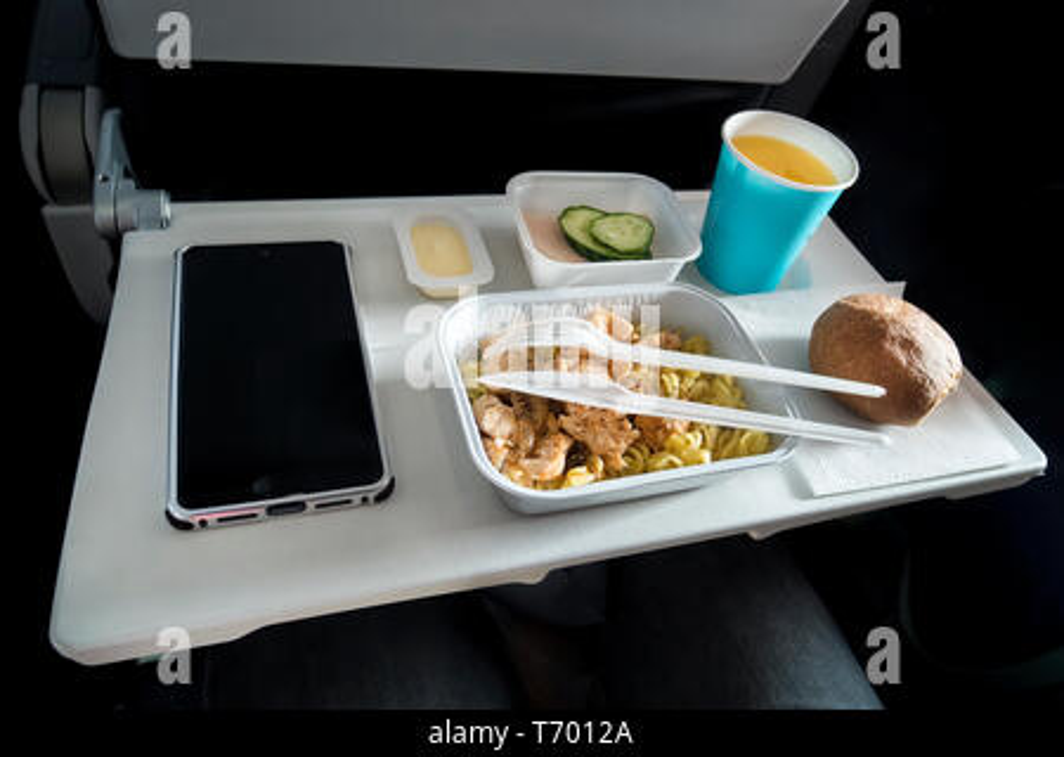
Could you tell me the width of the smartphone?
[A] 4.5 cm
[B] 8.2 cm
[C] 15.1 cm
[B] 8.2 cm
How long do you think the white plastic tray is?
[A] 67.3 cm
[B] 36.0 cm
[B] 36.0 cm
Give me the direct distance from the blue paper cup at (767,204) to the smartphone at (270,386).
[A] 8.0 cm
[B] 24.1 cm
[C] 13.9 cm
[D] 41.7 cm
[B] 24.1 cm
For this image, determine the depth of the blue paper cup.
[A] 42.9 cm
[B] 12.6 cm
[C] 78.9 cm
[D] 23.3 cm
[A] 42.9 cm
